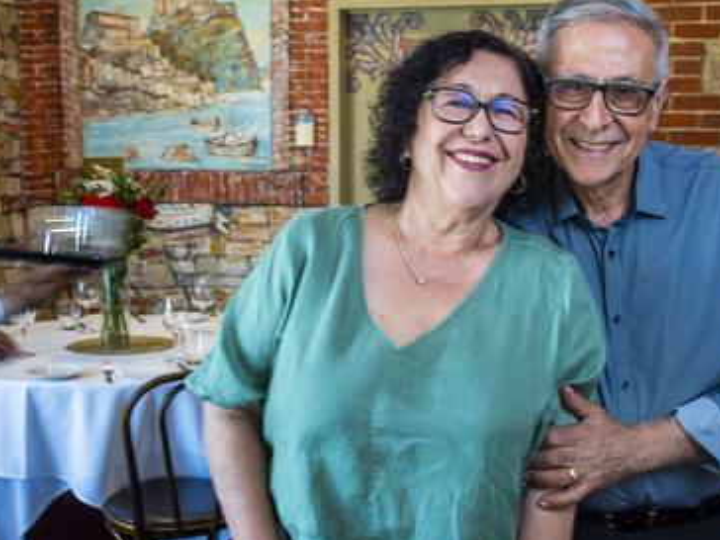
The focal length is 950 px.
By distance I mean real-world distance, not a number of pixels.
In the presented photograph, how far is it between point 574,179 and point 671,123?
284 cm

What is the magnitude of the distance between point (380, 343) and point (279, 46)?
4.45 meters

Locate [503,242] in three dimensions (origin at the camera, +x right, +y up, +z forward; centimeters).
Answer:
(21, 4, 143)

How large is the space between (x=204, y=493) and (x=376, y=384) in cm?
201

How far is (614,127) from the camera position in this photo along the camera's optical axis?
4.99 feet

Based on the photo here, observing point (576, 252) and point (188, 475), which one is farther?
point (188, 475)

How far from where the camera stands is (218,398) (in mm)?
1369

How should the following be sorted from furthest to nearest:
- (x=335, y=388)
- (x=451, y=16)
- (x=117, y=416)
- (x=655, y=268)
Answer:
(x=451, y=16), (x=117, y=416), (x=655, y=268), (x=335, y=388)

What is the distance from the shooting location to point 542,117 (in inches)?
59.1

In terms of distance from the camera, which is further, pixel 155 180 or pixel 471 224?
pixel 155 180

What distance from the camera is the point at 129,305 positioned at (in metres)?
5.76

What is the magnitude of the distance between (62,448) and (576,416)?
2.21 meters

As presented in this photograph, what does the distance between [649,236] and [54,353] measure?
2.65 m

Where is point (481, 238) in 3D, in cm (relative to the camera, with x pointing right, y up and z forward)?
(18, 5, 143)

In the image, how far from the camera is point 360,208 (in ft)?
4.78

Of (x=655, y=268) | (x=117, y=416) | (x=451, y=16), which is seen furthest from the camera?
(x=451, y=16)

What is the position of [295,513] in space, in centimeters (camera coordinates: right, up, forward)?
(-9, -33, 131)

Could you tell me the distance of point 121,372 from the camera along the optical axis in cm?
327

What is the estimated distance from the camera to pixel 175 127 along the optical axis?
5.68 m

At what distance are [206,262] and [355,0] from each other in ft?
5.74

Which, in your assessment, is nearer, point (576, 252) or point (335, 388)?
point (335, 388)

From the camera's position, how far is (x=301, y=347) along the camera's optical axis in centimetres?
131

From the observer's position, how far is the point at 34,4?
18.7 ft
